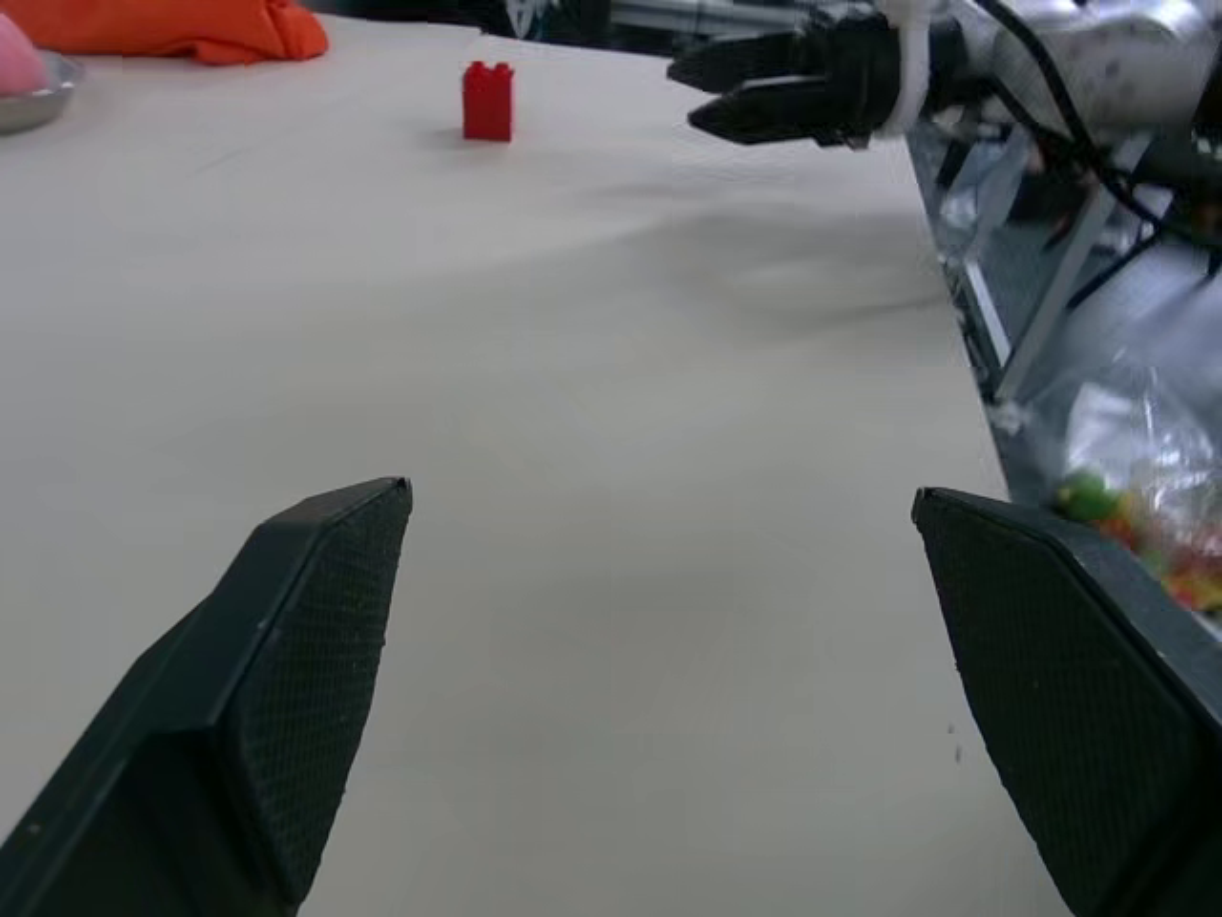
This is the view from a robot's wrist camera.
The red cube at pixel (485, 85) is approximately 2.9 centimeters in width.
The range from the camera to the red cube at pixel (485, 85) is 46.5 centimeters.
